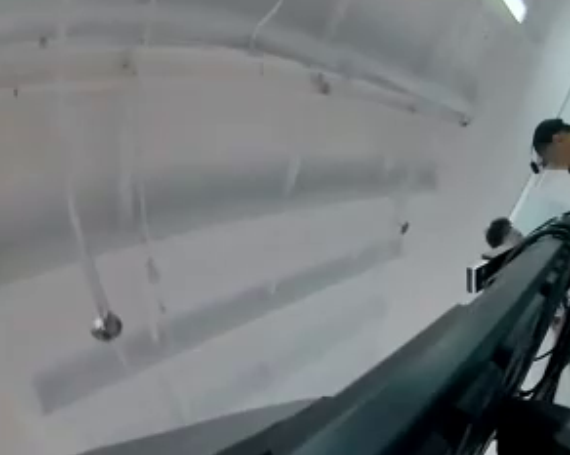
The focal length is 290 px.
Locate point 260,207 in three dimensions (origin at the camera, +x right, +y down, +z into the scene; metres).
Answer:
(-0.228, -0.182, 2.927)

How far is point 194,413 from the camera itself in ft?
11.966

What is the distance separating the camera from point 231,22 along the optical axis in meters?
1.758

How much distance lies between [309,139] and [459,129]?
8.926 feet

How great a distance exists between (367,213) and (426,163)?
1250 millimetres

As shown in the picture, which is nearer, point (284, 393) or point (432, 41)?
point (432, 41)

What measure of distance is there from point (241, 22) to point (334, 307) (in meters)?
3.807

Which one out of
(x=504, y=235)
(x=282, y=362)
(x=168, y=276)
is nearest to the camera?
(x=504, y=235)

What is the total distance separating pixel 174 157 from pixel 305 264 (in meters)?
2.108

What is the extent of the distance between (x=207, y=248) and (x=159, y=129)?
46.34 inches

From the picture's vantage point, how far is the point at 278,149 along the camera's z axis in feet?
8.956

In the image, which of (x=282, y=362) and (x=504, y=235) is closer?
(x=504, y=235)

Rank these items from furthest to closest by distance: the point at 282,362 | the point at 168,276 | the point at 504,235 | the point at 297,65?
1. the point at 282,362
2. the point at 168,276
3. the point at 297,65
4. the point at 504,235

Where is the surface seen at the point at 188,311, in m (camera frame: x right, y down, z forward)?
(-1.016, 0.825, 3.138)

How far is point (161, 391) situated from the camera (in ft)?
10.691

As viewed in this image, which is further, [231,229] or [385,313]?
[385,313]

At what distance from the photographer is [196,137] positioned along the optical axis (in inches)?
91.43

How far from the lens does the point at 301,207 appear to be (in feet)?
10.375

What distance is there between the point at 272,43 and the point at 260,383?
414.5cm

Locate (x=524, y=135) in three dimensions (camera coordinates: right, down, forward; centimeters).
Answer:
(327.2, -148.1, 322.1)

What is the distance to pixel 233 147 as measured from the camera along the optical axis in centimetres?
250.9

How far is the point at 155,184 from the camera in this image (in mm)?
2332

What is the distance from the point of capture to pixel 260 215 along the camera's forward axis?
294.2cm
